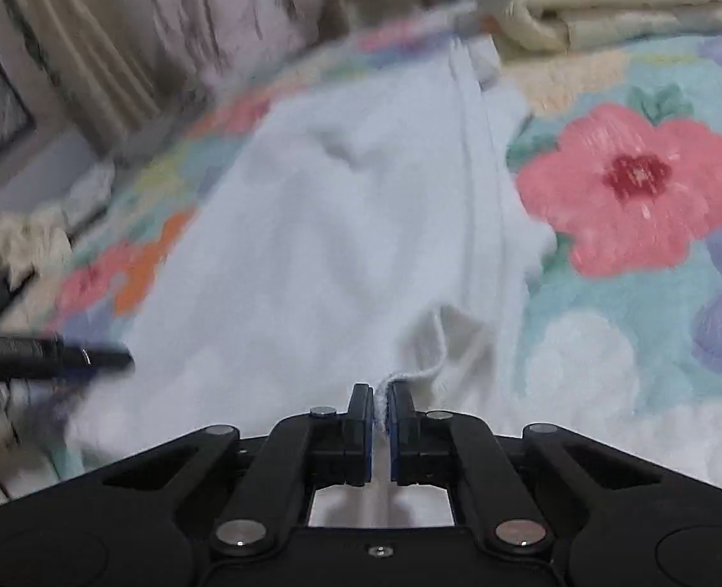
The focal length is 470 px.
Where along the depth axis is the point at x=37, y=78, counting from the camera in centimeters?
The point at x=37, y=78 sits about 128.0 centimetres away.
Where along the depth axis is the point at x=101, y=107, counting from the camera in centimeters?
The point at x=101, y=107 sits about 131.9 centimetres away.
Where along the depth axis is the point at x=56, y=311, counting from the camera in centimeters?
The point at x=56, y=311 sits about 50.7 centimetres away.
